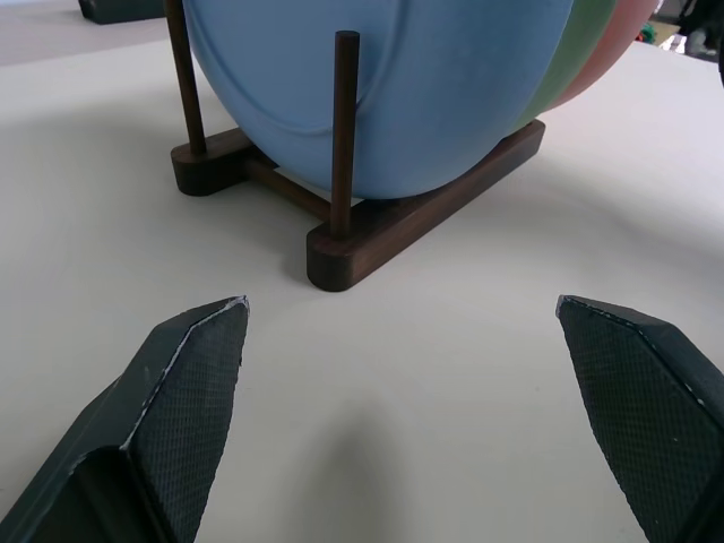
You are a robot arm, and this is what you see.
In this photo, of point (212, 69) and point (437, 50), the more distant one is point (212, 69).
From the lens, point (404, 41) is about 5.4 inches away.
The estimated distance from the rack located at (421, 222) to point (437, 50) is 3.8 inches.
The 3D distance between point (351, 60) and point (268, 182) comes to 4.2 inches.
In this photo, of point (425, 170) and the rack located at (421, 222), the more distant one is the rack located at (421, 222).
